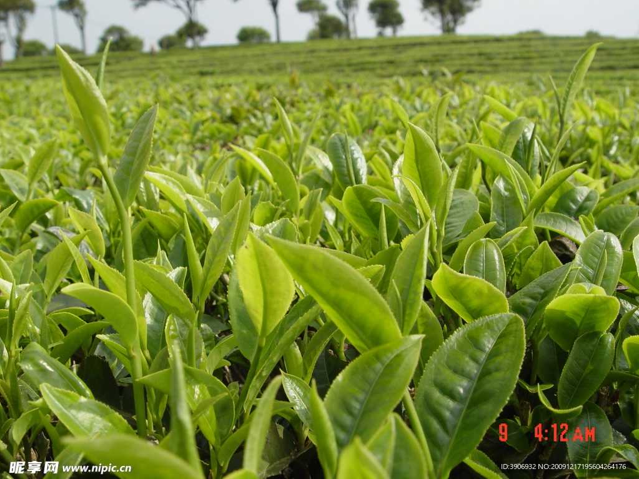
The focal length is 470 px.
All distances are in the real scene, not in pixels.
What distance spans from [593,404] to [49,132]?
3064mm

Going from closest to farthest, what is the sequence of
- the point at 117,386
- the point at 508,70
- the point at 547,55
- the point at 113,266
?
the point at 117,386, the point at 113,266, the point at 508,70, the point at 547,55

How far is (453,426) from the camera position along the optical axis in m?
0.61

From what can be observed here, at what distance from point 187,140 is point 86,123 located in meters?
2.32

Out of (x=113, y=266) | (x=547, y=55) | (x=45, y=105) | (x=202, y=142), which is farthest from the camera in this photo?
(x=547, y=55)

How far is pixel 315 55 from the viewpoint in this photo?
30569 millimetres

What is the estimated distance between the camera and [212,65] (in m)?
27.7

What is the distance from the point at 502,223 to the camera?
1121mm

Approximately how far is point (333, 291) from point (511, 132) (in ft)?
3.23

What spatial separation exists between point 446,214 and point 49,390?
651mm

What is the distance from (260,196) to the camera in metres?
1.25

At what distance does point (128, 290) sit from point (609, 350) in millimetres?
730

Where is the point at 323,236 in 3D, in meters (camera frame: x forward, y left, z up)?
(1.39, -0.01, 0.01)

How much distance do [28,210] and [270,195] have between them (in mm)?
693

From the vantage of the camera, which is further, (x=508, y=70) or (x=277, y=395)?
(x=508, y=70)

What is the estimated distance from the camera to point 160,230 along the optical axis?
120 cm

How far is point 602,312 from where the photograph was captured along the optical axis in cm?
74

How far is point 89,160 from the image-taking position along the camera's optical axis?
2.05m

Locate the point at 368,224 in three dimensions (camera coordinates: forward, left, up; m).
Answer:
(1.07, -0.11, 0.03)

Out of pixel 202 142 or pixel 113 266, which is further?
pixel 202 142

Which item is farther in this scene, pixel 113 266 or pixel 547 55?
pixel 547 55

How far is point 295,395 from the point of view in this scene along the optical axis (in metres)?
0.69

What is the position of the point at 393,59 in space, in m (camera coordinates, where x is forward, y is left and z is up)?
(24.96, -3.89, 9.53)
